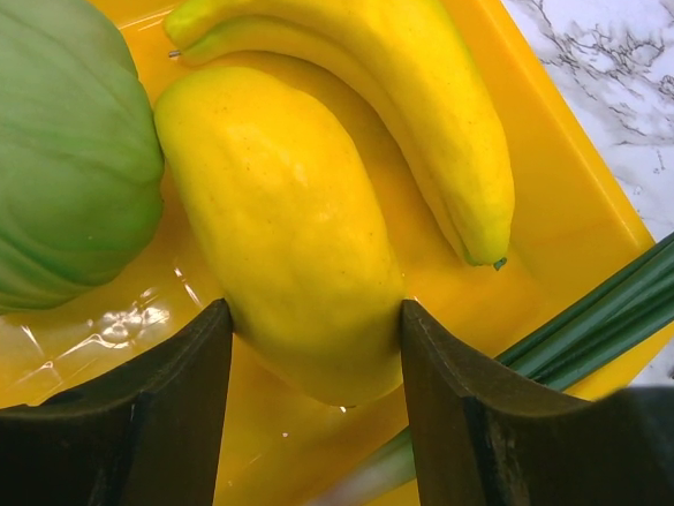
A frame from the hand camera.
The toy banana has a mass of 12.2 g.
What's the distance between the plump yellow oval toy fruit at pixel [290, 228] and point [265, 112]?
3.1 centimetres.
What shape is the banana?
Long and curved
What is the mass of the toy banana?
12.2 g
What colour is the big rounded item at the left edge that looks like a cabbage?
It is green.
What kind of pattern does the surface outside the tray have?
White and grey marble
